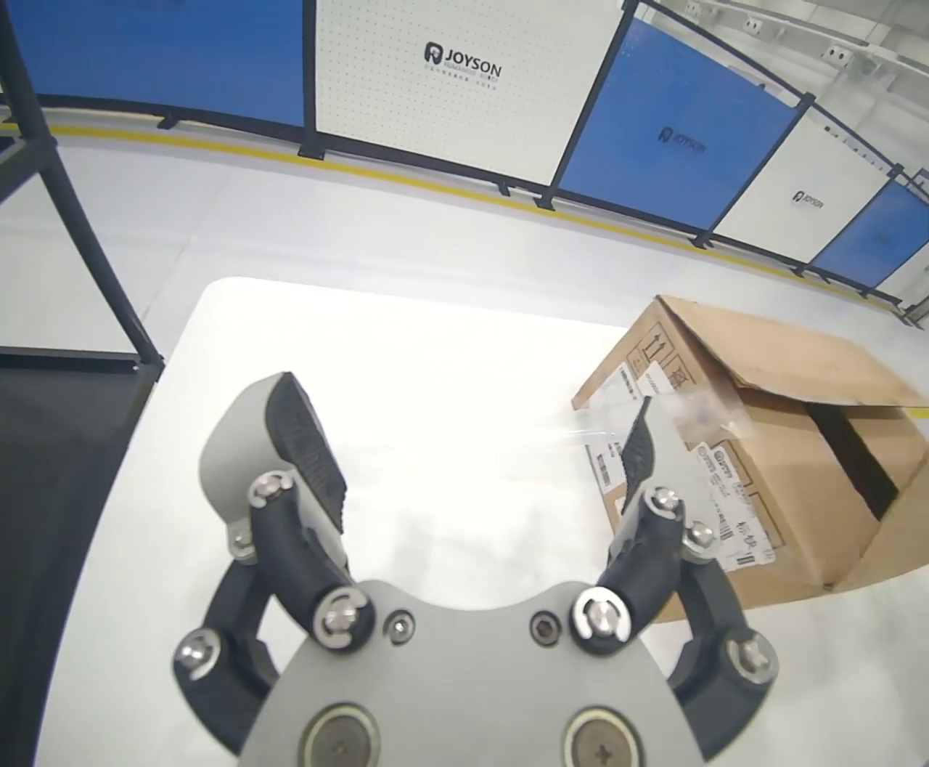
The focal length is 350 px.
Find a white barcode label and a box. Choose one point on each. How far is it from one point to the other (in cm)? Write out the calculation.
White barcode label: at (743, 539), depth ≈ 22.1 cm
Box: at (821, 451), depth ≈ 24.7 cm
Gap across the image ≈ 9.9 cm
Depth gap = 24.7 − 22.1 = 2.6 cm
Total distance = √(gap across the image² + depth gap²) = √(9.9² + 2.6²) = 10.2 cm
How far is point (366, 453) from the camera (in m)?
0.319
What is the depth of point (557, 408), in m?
0.424
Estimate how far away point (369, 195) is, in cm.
184.7
